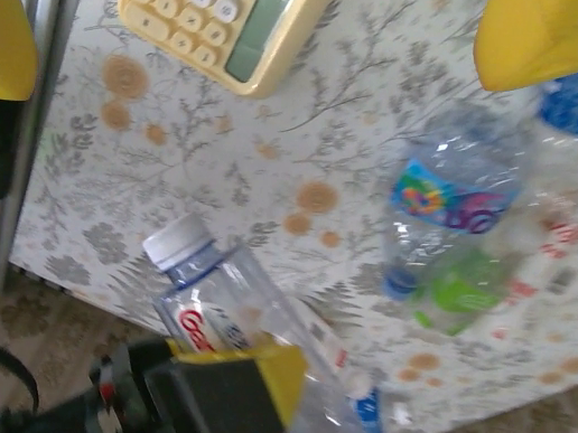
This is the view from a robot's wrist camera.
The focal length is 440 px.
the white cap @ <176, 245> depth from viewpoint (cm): 20.3
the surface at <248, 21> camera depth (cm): 30.4
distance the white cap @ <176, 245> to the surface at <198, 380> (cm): 6.3
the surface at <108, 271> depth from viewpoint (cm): 54.2
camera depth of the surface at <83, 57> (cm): 35.8
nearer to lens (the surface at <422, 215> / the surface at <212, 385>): surface at <212, 385>
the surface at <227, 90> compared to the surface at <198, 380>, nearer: surface at <198, 380>
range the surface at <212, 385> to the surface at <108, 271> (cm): 41.7
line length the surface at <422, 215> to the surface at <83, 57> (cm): 31.0
